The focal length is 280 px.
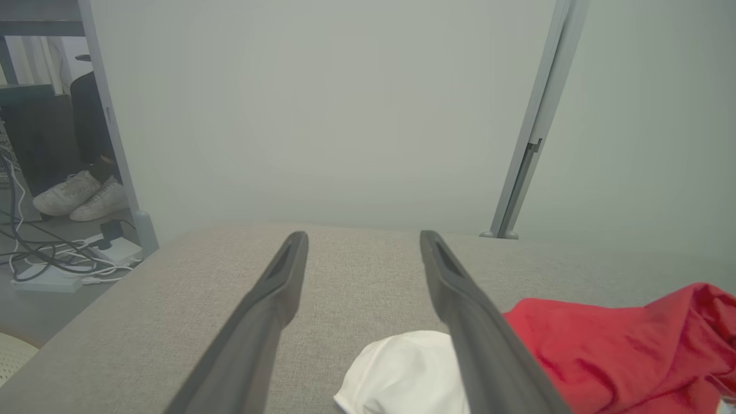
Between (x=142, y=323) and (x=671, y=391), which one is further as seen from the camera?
(x=142, y=323)

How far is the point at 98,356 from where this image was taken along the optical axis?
234 millimetres

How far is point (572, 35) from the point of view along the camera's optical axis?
0.585 m

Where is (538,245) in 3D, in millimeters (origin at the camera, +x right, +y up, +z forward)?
(287, -42, 472)

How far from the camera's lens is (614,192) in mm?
739

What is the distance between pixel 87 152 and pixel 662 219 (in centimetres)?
216.1

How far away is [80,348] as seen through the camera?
0.240m

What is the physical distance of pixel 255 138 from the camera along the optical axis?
2.175ft

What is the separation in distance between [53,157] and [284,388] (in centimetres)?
158.0

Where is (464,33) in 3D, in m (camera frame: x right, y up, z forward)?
(0.201, 0.389, 0.577)

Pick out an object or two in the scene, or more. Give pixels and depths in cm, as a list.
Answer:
- garment [604, 345]: 21.7 cm

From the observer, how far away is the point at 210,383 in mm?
53

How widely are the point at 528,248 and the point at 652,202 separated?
0.604m

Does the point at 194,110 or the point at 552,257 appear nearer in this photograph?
the point at 552,257

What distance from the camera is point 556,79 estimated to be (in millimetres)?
625

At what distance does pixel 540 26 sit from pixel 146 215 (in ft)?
3.461

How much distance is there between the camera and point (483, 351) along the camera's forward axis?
61 mm

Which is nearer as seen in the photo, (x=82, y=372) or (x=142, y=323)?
(x=82, y=372)
